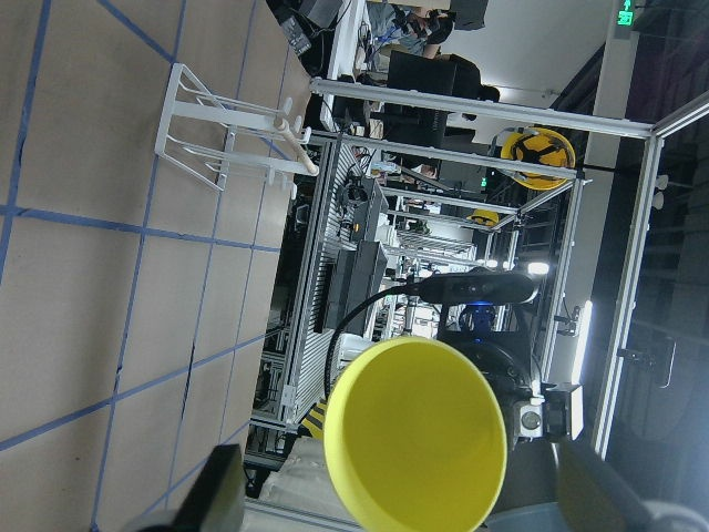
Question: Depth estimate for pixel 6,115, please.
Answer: Somewhere near 0.454 m.

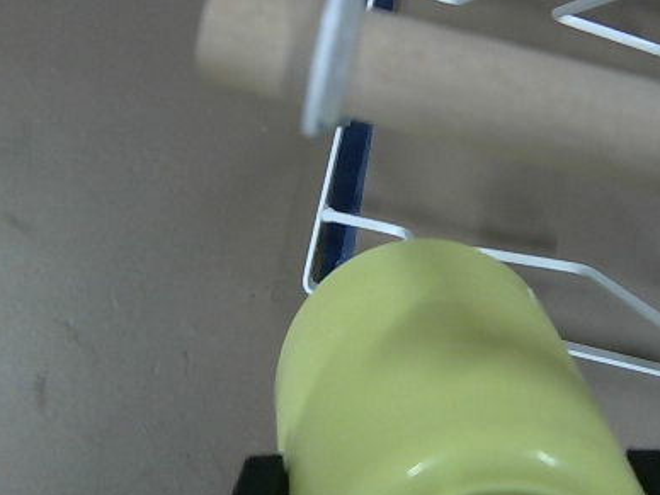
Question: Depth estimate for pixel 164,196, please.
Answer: Somewhere near 0.270 m.

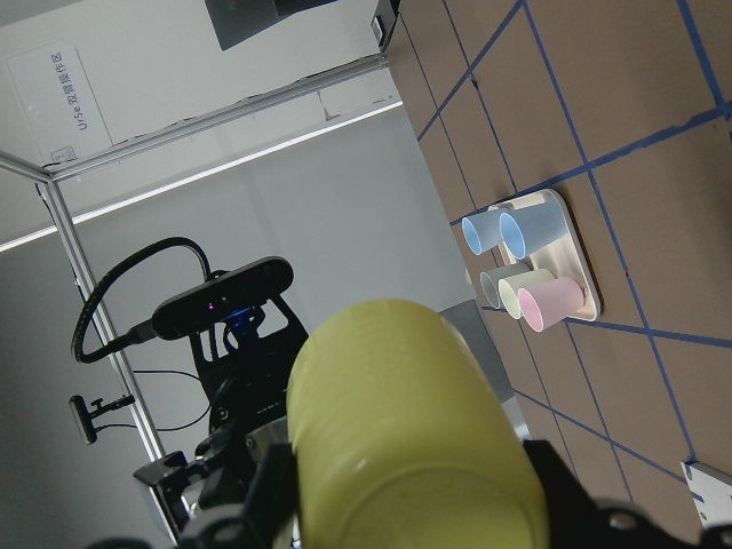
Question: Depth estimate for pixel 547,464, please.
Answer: Somewhere near 0.134 m.

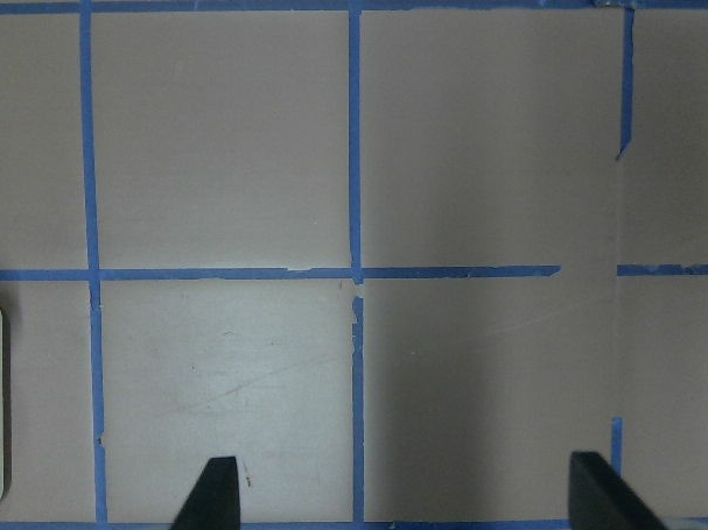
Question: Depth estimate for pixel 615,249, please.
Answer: Somewhere near 0.490 m.

